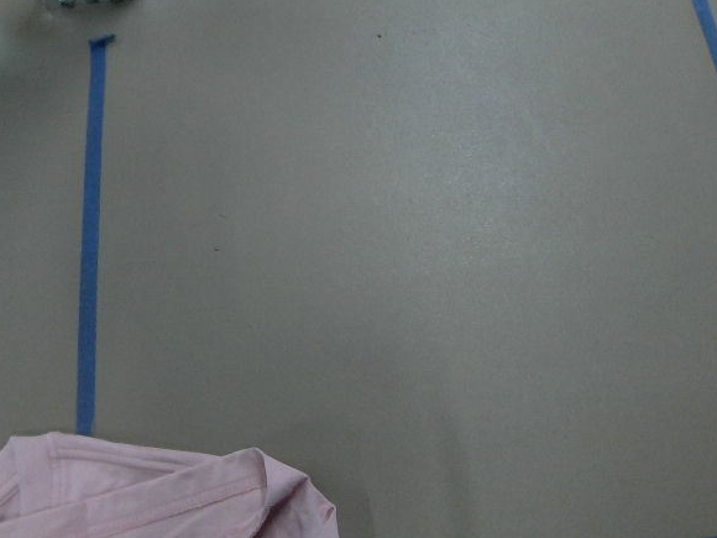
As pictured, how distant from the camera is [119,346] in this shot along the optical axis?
317 mm

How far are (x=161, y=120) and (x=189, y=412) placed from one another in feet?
0.601

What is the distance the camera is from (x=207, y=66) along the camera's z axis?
0.375 m

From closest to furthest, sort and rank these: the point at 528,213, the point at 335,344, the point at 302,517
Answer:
1. the point at 302,517
2. the point at 335,344
3. the point at 528,213

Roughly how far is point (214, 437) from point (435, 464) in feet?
0.380

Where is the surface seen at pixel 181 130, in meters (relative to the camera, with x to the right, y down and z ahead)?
(-0.111, -0.087, 0.360)

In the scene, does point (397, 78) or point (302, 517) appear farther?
point (397, 78)

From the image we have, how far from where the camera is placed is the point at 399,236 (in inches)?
13.05

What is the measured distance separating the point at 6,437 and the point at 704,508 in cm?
35.9

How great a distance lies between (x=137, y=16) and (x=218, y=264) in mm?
192

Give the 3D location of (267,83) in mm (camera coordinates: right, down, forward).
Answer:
(-58, -119, 369)

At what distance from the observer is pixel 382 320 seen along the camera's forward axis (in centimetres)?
31.6

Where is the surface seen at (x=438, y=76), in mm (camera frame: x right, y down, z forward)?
(51, -124, 367)

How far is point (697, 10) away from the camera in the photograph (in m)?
0.376

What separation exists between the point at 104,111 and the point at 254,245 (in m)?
0.137

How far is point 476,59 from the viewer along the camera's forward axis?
1.212 ft

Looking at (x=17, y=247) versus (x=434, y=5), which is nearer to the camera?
(x=17, y=247)

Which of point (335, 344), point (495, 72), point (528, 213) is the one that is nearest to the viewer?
point (335, 344)

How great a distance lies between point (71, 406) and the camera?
308 millimetres

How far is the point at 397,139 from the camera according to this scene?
1.156ft

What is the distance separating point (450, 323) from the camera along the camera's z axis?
31.4 centimetres

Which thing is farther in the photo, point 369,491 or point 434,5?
point 434,5

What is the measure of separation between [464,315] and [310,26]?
21.9 cm
